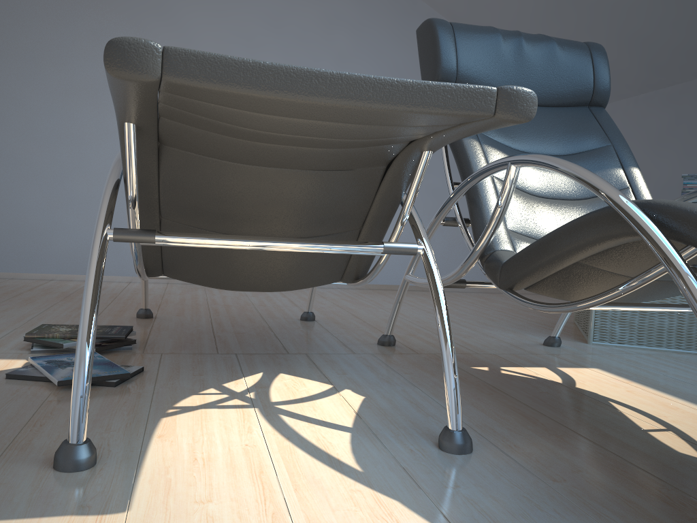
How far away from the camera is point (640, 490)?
3.74 ft

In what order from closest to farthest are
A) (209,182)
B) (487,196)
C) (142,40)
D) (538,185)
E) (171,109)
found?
1. (142,40)
2. (171,109)
3. (209,182)
4. (487,196)
5. (538,185)

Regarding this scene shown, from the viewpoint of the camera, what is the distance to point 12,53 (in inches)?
155

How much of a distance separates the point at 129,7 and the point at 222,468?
384 centimetres

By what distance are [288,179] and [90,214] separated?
10.3ft

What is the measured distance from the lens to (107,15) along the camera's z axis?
406 centimetres

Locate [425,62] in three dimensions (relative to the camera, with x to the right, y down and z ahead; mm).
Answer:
(281, -725, 2197)

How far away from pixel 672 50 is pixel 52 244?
13.5 ft

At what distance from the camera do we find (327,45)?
445 centimetres

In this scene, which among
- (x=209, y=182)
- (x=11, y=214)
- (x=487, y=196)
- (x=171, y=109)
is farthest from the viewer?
(x=11, y=214)

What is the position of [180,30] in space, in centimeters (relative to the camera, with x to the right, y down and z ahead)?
(-117, -160, 418)

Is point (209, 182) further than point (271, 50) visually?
No

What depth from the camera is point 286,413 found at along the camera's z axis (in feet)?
4.87

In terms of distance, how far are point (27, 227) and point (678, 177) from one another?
4.26 m

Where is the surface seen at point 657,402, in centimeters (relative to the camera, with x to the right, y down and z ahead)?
(91, 42, 178)

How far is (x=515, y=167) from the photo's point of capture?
59.6 inches

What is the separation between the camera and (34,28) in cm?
395

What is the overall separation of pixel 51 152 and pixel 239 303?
1766 millimetres

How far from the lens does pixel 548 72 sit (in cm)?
226

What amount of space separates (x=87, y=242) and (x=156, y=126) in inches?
126

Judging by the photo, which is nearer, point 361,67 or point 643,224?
point 643,224

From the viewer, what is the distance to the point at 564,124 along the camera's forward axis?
2205mm

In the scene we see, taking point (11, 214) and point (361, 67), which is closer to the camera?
point (11, 214)
